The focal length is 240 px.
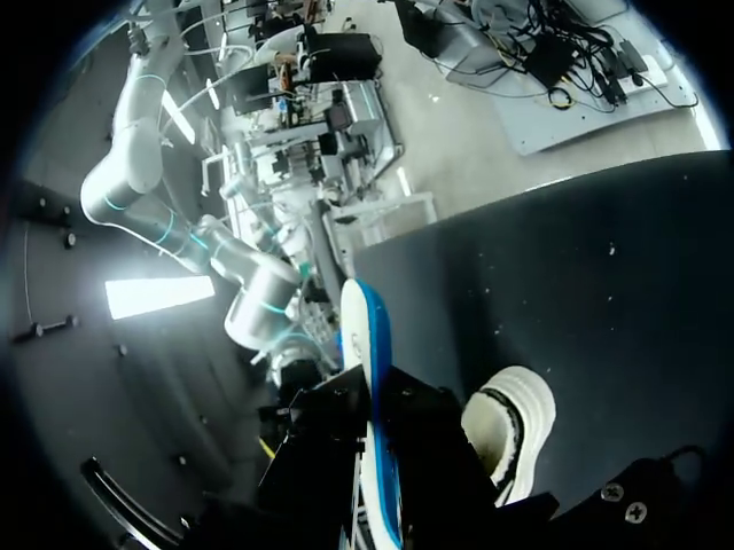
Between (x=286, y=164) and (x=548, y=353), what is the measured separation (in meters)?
3.78

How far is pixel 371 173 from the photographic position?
2.11m

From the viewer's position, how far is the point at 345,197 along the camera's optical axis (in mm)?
3207

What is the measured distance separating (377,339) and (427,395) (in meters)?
0.03

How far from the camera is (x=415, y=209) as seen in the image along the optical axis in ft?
5.34

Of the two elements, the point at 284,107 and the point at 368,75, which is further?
the point at 284,107

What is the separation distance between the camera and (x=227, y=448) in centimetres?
267.4

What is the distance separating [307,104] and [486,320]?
480.8cm

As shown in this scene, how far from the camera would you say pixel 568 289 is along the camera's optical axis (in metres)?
0.12

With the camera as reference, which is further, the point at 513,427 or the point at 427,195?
the point at 427,195

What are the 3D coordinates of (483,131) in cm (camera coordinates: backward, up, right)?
(-87.3, 69.2, 50.1)

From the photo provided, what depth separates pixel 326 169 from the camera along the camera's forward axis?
2.87 meters

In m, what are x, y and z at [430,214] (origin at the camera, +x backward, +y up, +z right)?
(-1.508, 0.436, 0.367)

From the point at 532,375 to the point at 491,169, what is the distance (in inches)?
41.44

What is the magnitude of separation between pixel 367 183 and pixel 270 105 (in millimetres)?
1280

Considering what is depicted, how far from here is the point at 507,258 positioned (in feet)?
0.56

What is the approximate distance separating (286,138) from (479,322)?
6.749ft

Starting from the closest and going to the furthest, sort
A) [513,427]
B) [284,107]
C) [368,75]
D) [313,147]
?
[513,427], [368,75], [284,107], [313,147]

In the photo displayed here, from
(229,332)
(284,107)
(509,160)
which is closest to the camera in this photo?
(229,332)

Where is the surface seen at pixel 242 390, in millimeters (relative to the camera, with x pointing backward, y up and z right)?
(-4084, -2221, -2697)

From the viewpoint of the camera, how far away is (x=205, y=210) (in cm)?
370.4

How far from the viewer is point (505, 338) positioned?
196 mm

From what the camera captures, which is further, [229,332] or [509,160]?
[509,160]
